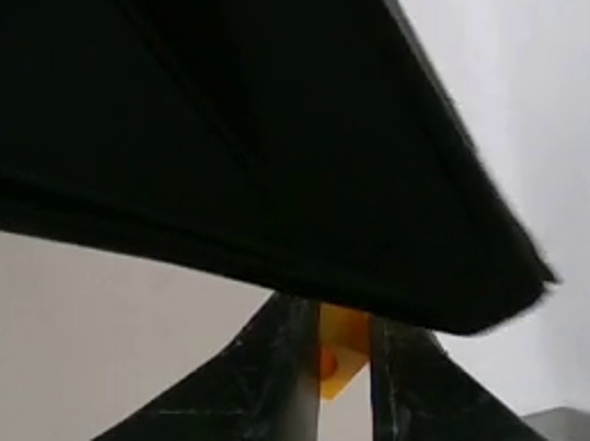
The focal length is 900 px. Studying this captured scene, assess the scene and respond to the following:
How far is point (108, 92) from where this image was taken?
10.1 cm

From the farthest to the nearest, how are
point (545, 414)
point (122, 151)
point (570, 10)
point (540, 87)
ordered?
point (545, 414) > point (540, 87) > point (570, 10) > point (122, 151)

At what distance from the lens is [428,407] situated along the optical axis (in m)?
0.089

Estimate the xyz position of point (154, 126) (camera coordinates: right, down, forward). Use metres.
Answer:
(-0.016, -0.011, 0.102)

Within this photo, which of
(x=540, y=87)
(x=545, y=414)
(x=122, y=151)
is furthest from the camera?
(x=545, y=414)

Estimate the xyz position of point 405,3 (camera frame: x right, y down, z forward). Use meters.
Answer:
(0.069, -0.135, 0.551)

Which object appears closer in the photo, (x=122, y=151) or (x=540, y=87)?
(x=122, y=151)

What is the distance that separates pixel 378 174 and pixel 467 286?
18 mm

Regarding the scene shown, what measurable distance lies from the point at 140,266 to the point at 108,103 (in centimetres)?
56.4

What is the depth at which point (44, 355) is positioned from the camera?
0.635 m

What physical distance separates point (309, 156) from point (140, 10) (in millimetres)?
24

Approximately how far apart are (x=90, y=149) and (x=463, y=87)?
1.362 feet

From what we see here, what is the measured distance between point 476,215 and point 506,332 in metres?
0.408

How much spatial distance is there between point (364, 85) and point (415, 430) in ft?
0.124

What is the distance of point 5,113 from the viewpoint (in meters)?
0.103

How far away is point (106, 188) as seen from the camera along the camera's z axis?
10.5 centimetres

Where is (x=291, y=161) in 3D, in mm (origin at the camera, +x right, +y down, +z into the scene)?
(0, -7, 102)

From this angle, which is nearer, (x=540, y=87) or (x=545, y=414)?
(x=540, y=87)

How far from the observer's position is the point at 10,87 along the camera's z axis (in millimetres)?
102

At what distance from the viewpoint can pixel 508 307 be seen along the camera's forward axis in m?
0.107

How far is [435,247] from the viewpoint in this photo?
10.5cm

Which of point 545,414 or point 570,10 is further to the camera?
point 545,414

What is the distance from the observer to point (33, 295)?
0.633m
